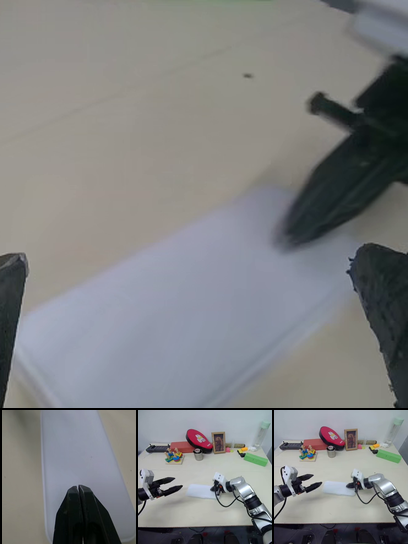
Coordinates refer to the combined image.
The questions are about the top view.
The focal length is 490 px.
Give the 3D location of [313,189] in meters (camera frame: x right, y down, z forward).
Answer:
(0.062, -0.008, 0.287)

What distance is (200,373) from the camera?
0.237 m

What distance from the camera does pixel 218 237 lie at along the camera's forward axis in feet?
1.007

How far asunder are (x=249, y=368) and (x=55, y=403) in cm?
9.7

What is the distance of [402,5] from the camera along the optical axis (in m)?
0.208

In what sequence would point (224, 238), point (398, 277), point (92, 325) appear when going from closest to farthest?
point (398, 277) → point (92, 325) → point (224, 238)

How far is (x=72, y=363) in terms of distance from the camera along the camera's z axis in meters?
0.225

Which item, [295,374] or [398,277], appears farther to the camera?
[295,374]

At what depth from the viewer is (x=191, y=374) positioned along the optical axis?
0.771 feet

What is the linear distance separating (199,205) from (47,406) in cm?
16.4

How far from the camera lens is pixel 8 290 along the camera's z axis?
85 mm

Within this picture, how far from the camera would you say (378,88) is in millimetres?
272

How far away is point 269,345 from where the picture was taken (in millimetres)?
257

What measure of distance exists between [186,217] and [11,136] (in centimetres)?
15.6

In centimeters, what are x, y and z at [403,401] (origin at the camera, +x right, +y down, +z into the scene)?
(3.4, 3.4, 8.5)

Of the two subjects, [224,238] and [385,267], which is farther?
[224,238]

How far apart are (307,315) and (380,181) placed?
8.4cm

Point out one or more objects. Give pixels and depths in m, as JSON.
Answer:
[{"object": "case", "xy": [178, 352], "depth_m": 0.242}]
